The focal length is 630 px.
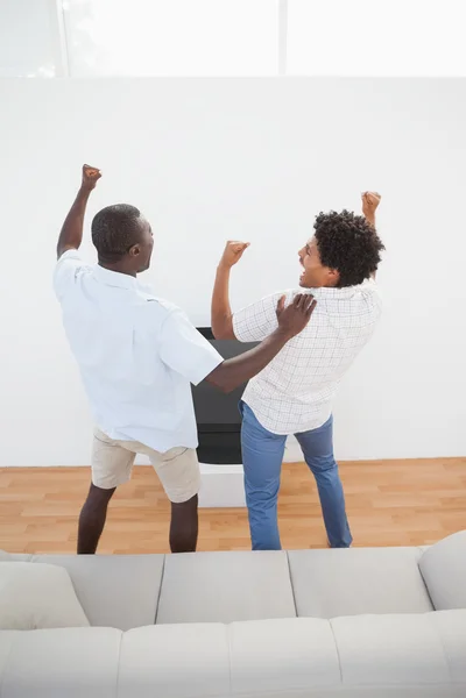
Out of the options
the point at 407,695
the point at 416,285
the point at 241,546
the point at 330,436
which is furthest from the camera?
the point at 416,285

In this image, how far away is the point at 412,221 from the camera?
3.07 meters

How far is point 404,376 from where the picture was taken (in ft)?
10.8

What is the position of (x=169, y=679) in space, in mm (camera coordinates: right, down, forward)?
(-109, 569, 1075)

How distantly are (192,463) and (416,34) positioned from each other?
229 centimetres

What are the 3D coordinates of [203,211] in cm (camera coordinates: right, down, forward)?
(-14, -67, 303)

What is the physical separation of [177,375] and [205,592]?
0.61 metres

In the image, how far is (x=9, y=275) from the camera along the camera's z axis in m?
3.08

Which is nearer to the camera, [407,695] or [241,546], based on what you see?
[407,695]

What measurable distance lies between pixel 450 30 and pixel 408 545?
2.36 meters

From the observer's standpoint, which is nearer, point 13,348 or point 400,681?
point 400,681

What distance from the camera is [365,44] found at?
295 cm

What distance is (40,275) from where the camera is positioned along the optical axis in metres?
3.08

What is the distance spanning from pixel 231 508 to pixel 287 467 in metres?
0.51

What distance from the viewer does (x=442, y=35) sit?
2.95 m

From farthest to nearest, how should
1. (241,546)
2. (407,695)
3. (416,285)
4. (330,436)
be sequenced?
(416,285), (241,546), (330,436), (407,695)

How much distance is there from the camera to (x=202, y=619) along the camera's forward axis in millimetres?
1642

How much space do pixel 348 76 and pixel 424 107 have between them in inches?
15.0

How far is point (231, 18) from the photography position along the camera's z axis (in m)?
2.88

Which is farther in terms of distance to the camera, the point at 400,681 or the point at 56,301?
the point at 56,301

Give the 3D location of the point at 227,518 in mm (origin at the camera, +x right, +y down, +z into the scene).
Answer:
(-24, 769, 2840)

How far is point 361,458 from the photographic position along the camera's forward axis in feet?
11.1

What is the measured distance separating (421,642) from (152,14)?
2779 mm
